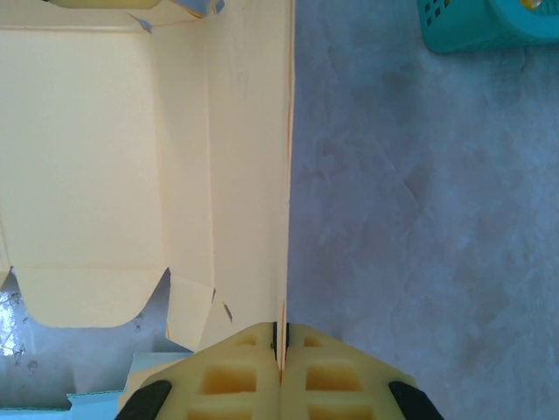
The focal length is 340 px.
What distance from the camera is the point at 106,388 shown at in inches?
9.24

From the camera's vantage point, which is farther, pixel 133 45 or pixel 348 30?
pixel 348 30

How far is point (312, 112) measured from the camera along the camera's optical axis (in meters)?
0.269

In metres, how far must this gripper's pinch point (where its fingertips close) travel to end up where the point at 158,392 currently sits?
0.040

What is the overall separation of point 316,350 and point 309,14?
26.8 cm

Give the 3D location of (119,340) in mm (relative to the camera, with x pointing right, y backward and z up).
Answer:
(-111, -237, -88)

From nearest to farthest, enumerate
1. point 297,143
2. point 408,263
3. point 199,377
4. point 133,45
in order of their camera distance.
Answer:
1. point 199,377
2. point 133,45
3. point 297,143
4. point 408,263

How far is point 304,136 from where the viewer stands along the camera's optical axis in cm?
26.8

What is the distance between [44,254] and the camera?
0.697 ft

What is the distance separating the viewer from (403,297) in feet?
0.947

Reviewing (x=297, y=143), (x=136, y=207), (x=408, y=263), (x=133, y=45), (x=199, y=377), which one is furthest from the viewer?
(x=408, y=263)

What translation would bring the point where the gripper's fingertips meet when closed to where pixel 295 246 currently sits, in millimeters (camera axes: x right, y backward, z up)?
(12, -174, 10)

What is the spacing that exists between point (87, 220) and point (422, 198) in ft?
0.833

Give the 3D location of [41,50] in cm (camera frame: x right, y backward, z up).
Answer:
(-12.6, -18.0, 8.7)

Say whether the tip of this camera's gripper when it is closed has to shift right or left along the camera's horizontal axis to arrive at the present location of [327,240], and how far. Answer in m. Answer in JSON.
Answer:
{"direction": "right", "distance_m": 0.037}

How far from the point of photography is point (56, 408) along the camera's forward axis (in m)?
0.226

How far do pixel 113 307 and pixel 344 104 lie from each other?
0.735 feet

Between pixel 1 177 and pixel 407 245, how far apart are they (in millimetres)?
289

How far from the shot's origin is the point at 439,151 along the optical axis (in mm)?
296

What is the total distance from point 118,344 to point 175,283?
0.063 meters

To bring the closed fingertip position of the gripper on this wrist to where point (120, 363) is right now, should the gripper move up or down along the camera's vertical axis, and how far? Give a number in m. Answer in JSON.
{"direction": "down", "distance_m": 0.069}

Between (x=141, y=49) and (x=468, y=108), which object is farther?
(x=468, y=108)

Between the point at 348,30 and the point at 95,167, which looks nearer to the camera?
the point at 95,167

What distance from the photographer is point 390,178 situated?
28.5 cm

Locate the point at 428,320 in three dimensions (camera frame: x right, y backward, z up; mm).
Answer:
(128, -295, -92)

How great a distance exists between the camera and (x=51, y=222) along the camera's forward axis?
0.682 feet

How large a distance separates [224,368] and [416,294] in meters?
0.258
